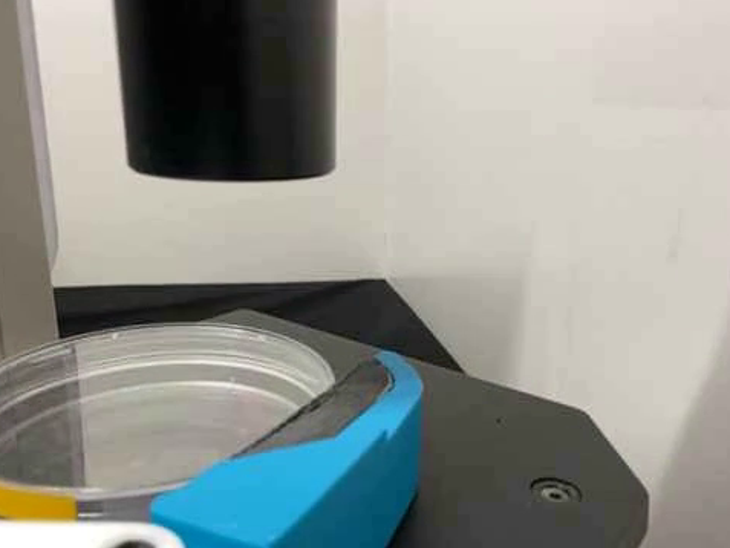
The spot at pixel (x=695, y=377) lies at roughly 0.38m from the camera.
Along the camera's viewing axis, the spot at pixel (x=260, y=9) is 0.13m out.
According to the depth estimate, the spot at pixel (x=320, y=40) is 0.14m from the camera.
